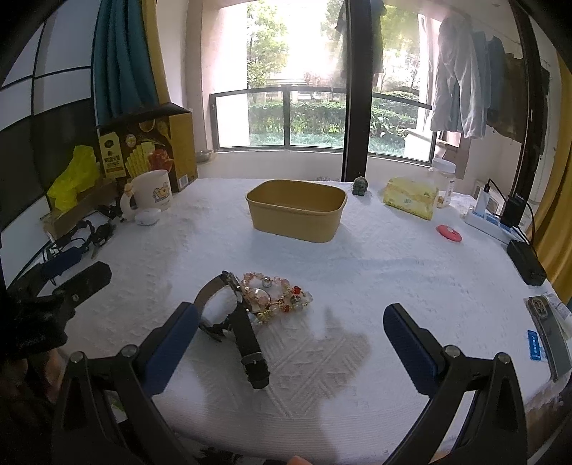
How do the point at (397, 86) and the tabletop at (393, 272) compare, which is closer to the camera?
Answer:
tabletop at (393, 272)
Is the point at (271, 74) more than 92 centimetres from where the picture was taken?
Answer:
yep
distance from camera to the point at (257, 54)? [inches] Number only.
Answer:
60.2
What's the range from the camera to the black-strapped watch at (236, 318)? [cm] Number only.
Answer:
17.8
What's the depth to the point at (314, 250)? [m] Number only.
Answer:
0.329
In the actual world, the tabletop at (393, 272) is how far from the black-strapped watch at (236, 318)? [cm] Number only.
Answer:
21.8
